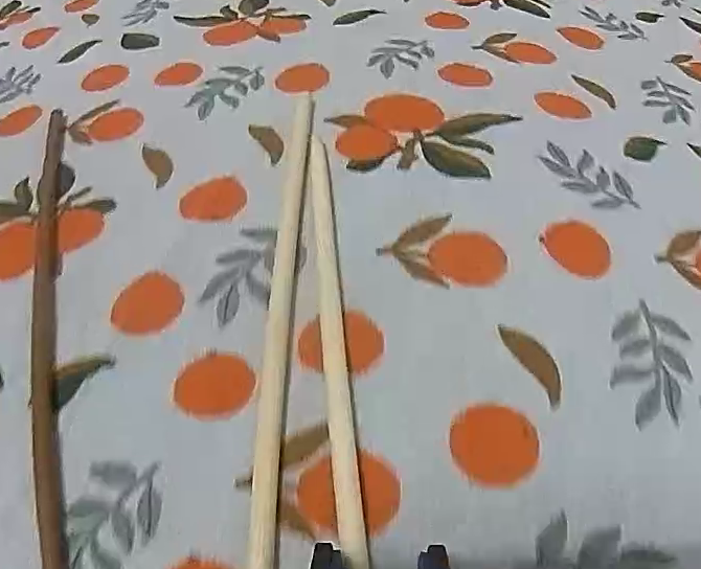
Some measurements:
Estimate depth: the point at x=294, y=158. About 21 centimetres from the camera.
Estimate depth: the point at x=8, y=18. About 32 centimetres from the camera.
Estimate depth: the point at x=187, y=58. About 26 centimetres from the camera.
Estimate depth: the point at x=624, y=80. About 25 centimetres from the camera.
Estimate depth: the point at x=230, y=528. About 13 centimetres from the camera.
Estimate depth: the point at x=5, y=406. About 15 centimetres from the camera.
